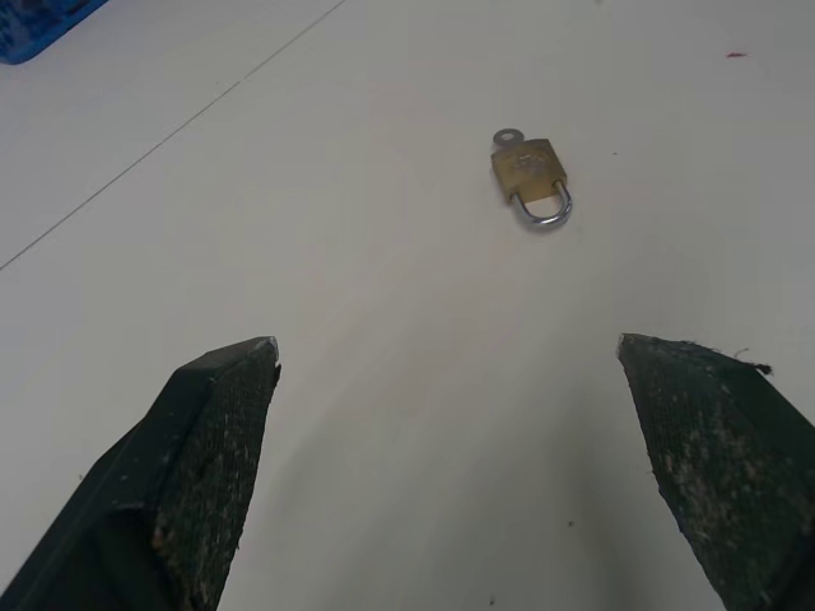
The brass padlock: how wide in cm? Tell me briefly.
About 2.3cm.
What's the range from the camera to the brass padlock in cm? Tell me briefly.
It's roughly 18.6cm from the lens.
